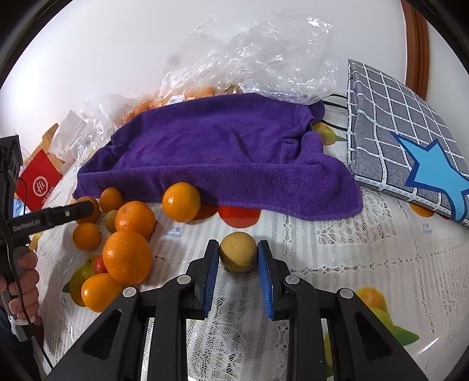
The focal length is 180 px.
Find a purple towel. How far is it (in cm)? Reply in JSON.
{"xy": [223, 152], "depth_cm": 21.1}
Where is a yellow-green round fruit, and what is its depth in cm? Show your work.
Pixel: (238, 251)
Edge pixels: (238, 231), (238, 272)
Size in the image = 272 - 231 = 41 px
Actual size ≈ 2.7 cm
Depth = focal length * actual size / size in the image = 180 * 2.7 / 41 = 11.9 cm
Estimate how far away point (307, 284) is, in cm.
6.9
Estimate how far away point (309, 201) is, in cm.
13.1
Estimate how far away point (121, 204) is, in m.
0.179
